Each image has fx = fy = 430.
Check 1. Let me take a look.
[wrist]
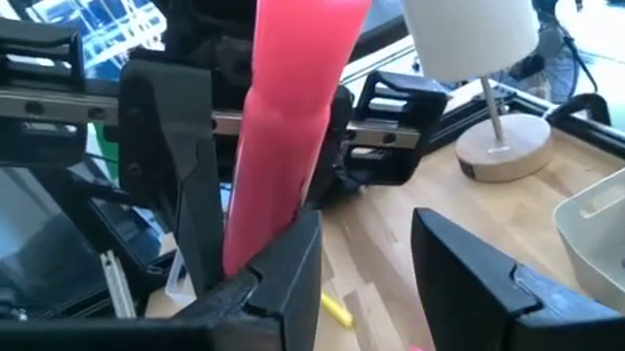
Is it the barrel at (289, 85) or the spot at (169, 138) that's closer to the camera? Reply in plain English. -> I'd say the barrel at (289, 85).
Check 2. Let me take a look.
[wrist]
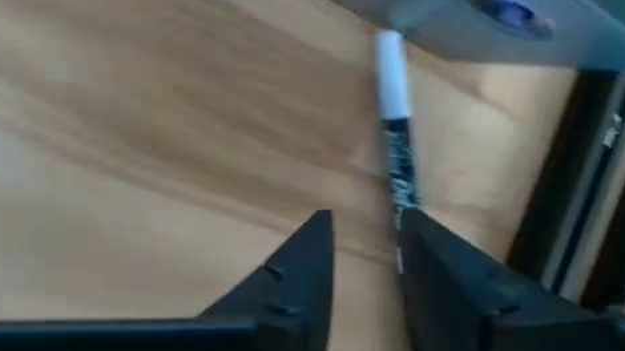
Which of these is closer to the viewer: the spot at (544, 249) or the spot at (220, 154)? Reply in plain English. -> the spot at (220, 154)
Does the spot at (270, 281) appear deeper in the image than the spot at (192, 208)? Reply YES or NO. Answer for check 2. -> NO.
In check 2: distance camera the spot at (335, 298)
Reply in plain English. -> Roughly 16.8 centimetres from the viewpoint.
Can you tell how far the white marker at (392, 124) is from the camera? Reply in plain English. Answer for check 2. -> The camera is 16.0 centimetres from the white marker at (392, 124).
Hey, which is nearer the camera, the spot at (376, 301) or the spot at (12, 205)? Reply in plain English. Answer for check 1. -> Going with the spot at (376, 301).
